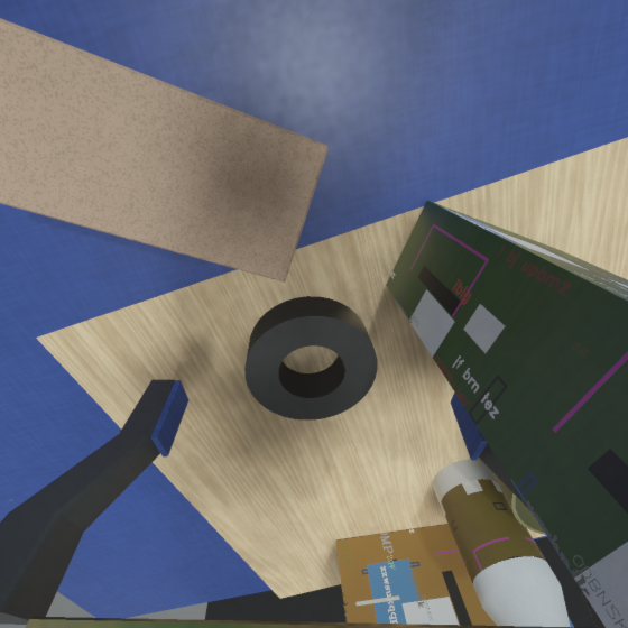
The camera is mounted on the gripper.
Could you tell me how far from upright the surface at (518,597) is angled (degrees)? 23
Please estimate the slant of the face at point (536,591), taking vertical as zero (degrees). 23
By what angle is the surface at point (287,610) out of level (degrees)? 90
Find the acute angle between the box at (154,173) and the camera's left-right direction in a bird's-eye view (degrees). 19
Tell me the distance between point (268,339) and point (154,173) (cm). 7.5
